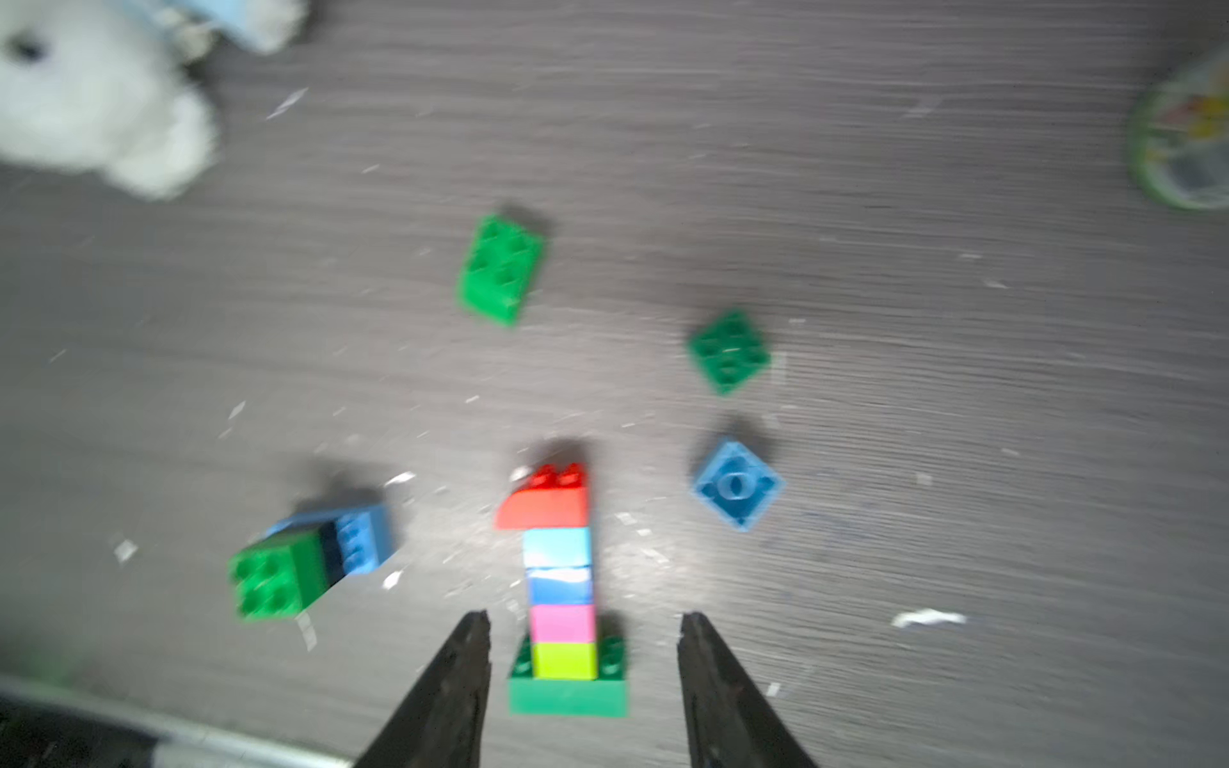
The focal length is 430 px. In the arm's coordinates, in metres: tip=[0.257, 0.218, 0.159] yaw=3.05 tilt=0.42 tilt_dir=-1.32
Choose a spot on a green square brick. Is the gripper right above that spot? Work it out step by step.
Green square brick: at (506, 251)
Spot straight below the gripper: (635, 463)
Offset right in the image ≈ -0.067 m
Offset up in the image ≈ 0.106 m
Image right, in the arm's axes = (cos(yaw), sin(yaw)) = (cos(3.05), sin(3.05)) = (-0.996, 0.091)
Image up, in the arm's axes = (-sin(yaw), cos(yaw)) = (-0.091, -0.996)
Move = offset right × image right + offset up × image up = -0.067 × (-0.996, 0.091) + 0.106 × (-0.091, -0.996) = (0.057, -0.112) m
Goal = tip + move = (0.257, 0.218) + (0.057, -0.112) = (0.314, 0.106) m
Distance to move = √(0.057² + (-0.112)²) = 0.126 m
Lined up (within 0.02 m)? 0.126 ≥ 0.02, so no
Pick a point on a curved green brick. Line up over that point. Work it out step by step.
Curved green brick: at (279, 580)
Spot straight below the gripper: (635, 463)
Offset right in the image ≈ -0.170 m
Offset up in the image ≈ -0.048 m
Image right, in the arm's axes = (cos(yaw), sin(yaw)) = (cos(3.05), sin(3.05)) = (-0.996, 0.091)
Image up, in the arm's axes = (-sin(yaw), cos(yaw)) = (-0.091, -0.996)
Move = offset right × image right + offset up × image up = -0.170 × (-0.996, 0.091) + (-0.048) × (-0.091, -0.996) = (0.174, 0.032) m
Goal = tip + move = (0.257, 0.218) + (0.174, 0.032) = (0.431, 0.250) m
Distance to move = √(0.174² + 0.032²) = 0.177 m
Lined up before the move (within 0.02 m)? 0.177 ≥ 0.02, so no
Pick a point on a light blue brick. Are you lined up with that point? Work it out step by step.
Light blue brick: at (740, 484)
Spot straight below the gripper: (635, 463)
Offset right in the image ≈ 0.056 m
Offset up in the image ≈ -0.004 m
Image right, in the arm's axes = (cos(yaw), sin(yaw)) = (cos(3.05), sin(3.05)) = (-0.996, 0.091)
Image up, in the arm's axes = (-sin(yaw), cos(yaw)) = (-0.091, -0.996)
Move = offset right × image right + offset up × image up = 0.056 × (-0.996, 0.091) + (-0.004) × (-0.091, -0.996) = (-0.055, 0.009) m
Goal = tip + move = (0.257, 0.218) + (-0.055, 0.009) = (0.202, 0.227) m
Distance to move = √((-0.055)² + 0.009²) = 0.056 m
Lined up (within 0.02 m)? 0.056 ≥ 0.02, so no
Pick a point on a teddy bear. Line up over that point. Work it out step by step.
Teddy bear: at (104, 107)
Spot straight below the gripper: (635, 463)
Offset right in the image ≈ -0.256 m
Offset up in the image ≈ 0.166 m
Image right, in the arm's axes = (cos(yaw), sin(yaw)) = (cos(3.05), sin(3.05)) = (-0.996, 0.091)
Image up, in the arm's axes = (-sin(yaw), cos(yaw)) = (-0.091, -0.996)
Move = offset right × image right + offset up × image up = -0.256 × (-0.996, 0.091) + 0.166 × (-0.091, -0.996) = (0.240, -0.189) m
Goal = tip + move = (0.257, 0.218) + (0.240, -0.189) = (0.497, 0.029) m
Distance to move = √(0.240² + (-0.189)²) = 0.305 m
Lined up before the move (within 0.02 m)? 0.305 ≥ 0.02, so no
